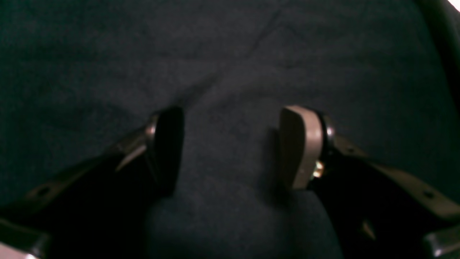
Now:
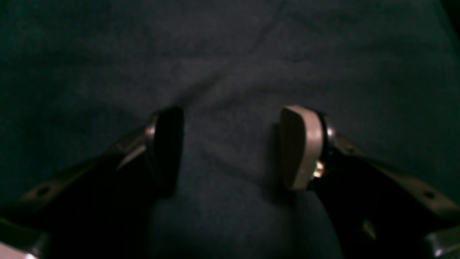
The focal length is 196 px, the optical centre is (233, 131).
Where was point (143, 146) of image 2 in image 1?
on the gripper
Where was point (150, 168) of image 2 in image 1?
on the gripper
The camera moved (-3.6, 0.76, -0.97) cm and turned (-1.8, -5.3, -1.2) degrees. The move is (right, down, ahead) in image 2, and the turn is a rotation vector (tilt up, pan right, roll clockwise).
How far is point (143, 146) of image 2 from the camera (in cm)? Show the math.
Match in image 1: it moves with the camera, so can't triangulate
Depth ~ 7.9 cm
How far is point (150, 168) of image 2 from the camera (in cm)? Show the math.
Match in image 1: it moves with the camera, so can't triangulate
Depth ~ 8.2 cm
